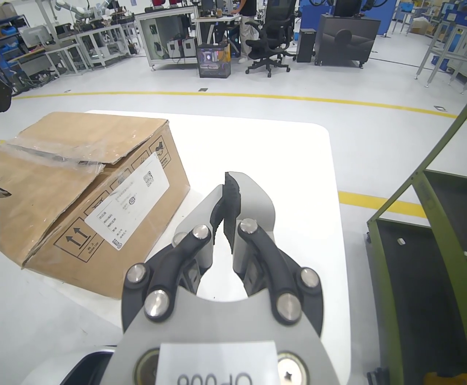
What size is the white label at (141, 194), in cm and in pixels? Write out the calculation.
Physical size: about 12.1 cm
Endpoints: (100, 236), (164, 172)
Size in pixels = sqrt((164 - 100)^2 + (236 - 172)^2) = 91 px
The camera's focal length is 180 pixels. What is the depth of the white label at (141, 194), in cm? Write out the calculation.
Distance from the camera = focal length * physical size / size in pixels = 180 * 12.1 / 91 = 23.9 cm
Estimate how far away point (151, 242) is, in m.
0.290
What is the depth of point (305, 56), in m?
2.769
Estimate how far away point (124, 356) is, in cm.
4.6
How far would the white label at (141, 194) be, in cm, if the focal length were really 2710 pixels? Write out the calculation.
Distance from the camera = focal length * physical size / size in pixels = 2710 * 12.1 / 91 = 360.3 cm
